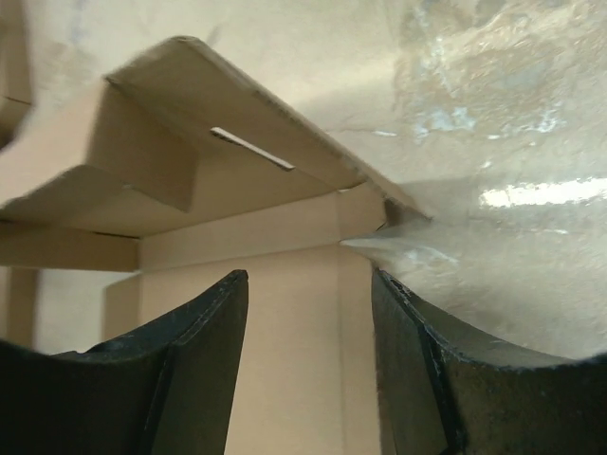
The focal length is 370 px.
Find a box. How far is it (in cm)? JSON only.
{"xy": [177, 174], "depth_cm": 12.8}
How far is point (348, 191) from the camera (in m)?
0.21
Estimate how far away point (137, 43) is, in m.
0.34
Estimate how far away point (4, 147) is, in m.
0.51
